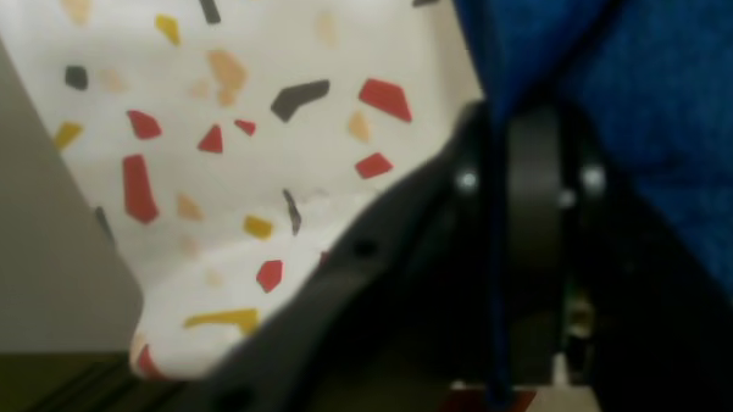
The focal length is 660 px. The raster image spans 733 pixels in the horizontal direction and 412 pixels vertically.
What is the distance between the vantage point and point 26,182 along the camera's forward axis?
263 millimetres

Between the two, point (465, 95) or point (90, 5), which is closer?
point (465, 95)

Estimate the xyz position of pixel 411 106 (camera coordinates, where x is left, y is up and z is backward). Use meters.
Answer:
(-0.011, 0.024, -0.161)

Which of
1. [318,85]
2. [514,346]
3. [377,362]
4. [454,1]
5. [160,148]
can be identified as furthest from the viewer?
[160,148]

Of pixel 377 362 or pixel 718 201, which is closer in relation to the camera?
pixel 377 362

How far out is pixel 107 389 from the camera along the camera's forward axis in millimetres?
614

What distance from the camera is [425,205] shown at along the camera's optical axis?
9.7cm

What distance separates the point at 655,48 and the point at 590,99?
0.58 inches

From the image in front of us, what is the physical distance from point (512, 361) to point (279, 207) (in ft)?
0.339

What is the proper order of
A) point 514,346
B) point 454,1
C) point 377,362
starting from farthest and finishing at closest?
point 454,1
point 514,346
point 377,362

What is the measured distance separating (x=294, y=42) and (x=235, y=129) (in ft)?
0.109

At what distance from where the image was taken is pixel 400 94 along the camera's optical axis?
162 mm

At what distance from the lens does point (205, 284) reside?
21.2 centimetres

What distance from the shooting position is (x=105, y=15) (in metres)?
0.195

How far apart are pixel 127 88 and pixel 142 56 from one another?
1.1 centimetres

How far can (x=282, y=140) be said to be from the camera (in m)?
0.186

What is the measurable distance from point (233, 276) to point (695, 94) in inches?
5.60

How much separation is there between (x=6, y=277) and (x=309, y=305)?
0.255 meters

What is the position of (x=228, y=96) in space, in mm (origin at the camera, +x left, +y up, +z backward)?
(35, 30, -190)

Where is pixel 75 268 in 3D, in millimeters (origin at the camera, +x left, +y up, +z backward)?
(102, -22, -271)

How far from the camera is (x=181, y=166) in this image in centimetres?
20.5

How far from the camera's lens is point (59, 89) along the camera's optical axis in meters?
0.207

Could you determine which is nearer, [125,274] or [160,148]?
[160,148]
